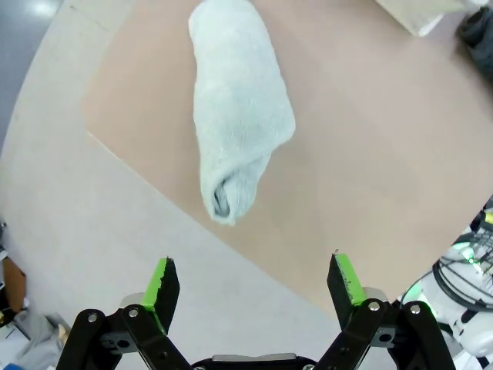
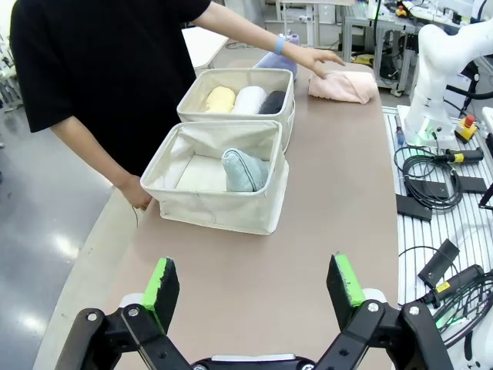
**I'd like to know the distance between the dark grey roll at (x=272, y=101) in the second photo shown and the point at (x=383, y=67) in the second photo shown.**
I'd say 210.2 centimetres.

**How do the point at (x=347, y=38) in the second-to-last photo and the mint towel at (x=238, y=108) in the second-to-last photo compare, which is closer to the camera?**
That would be the mint towel at (x=238, y=108) in the second-to-last photo.

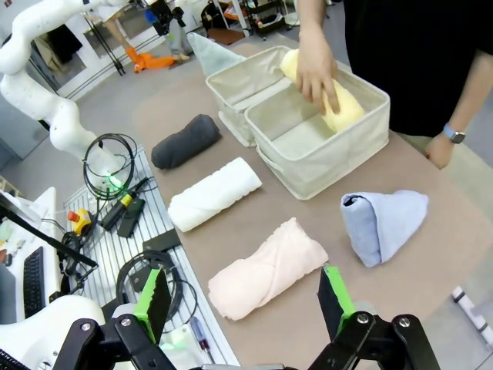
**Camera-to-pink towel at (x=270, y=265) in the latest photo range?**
47.1 centimetres, roughly.

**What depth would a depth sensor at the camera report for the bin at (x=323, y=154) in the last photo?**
I'd estimate 52.4 centimetres.

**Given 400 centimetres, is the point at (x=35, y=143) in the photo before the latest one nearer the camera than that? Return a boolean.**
True

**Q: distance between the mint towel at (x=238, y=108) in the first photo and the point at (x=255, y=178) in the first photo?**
4.9 centimetres

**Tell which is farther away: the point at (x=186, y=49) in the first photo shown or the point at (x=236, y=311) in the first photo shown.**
The farther one is the point at (x=236, y=311) in the first photo shown.

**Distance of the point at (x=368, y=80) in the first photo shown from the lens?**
30.8 centimetres from the camera.

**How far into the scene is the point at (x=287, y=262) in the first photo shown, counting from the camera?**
39.7 centimetres or so.

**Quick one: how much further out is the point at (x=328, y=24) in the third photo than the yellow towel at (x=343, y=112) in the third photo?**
By about 225.1 centimetres.

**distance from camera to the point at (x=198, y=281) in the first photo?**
Close to 144.5 centimetres.

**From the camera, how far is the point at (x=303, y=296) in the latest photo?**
Depth: 50.2 centimetres.

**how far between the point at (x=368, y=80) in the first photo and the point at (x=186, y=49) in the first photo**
About 23.2 centimetres.

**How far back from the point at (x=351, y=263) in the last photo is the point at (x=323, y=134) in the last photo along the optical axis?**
19.4 centimetres, approximately.

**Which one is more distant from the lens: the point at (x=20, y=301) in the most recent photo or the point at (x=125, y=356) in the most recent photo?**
The point at (x=20, y=301) in the most recent photo, it's more distant.

